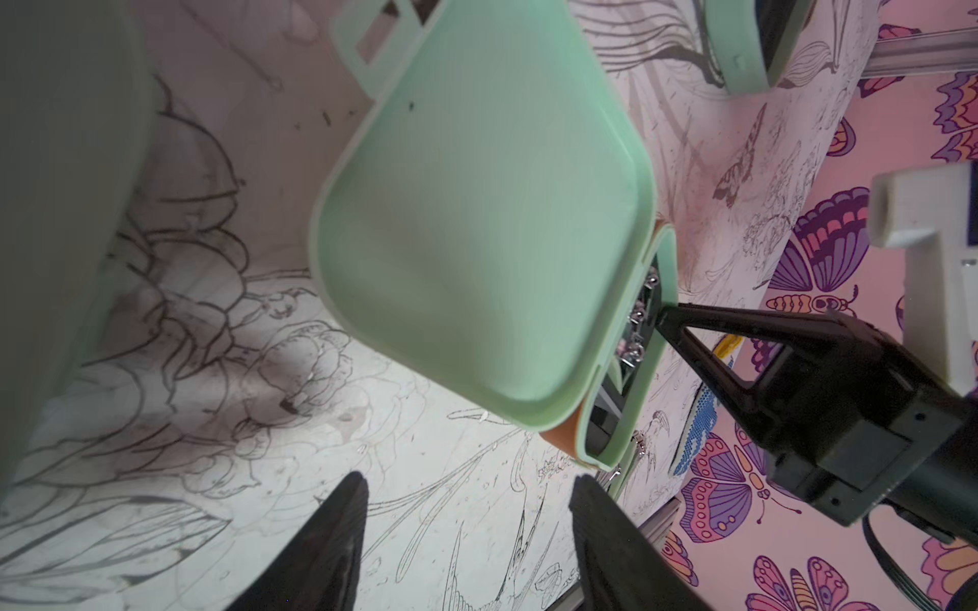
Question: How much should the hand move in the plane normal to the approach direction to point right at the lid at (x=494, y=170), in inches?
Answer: right 0.3, up 2.9

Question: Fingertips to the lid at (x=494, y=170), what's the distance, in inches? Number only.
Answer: 3.5

